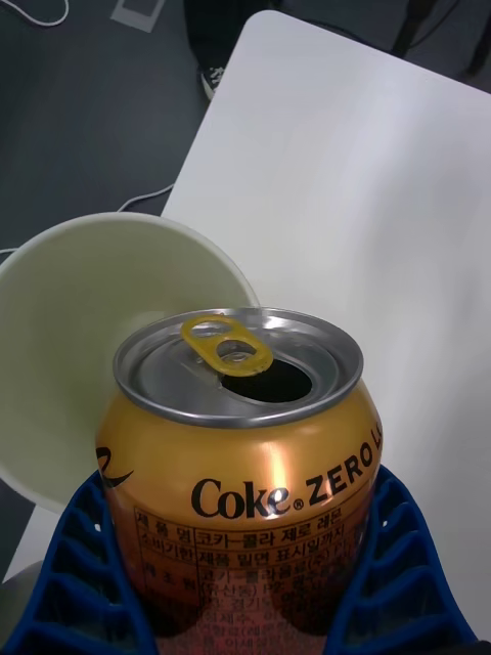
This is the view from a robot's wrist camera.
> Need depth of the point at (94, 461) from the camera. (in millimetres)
Close to 345 millimetres.
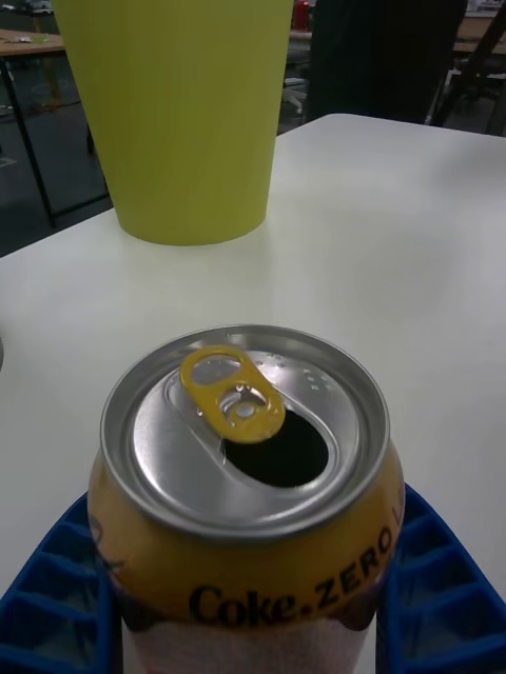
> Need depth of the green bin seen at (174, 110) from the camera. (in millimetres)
Close to 310 millimetres.
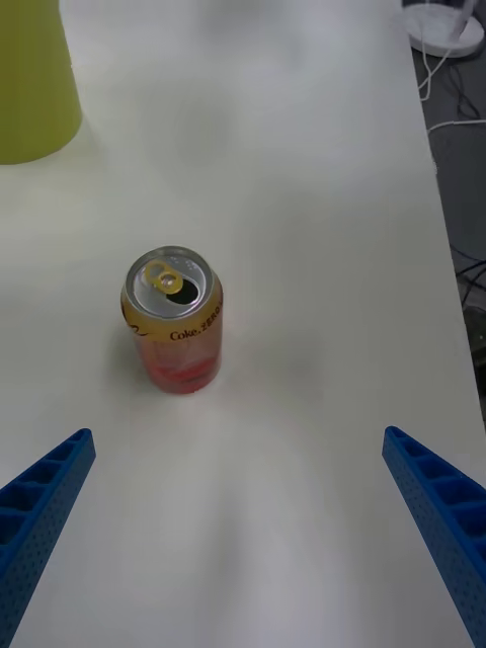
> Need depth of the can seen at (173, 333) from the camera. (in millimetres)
Close to 241 millimetres.
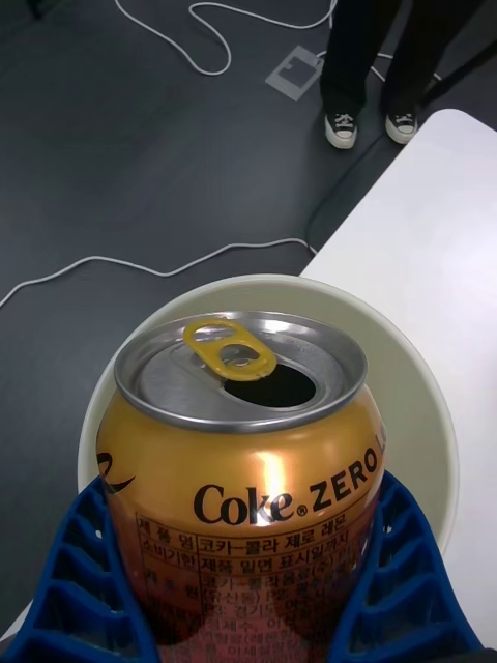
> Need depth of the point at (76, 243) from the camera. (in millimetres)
Close to 1354 millimetres.
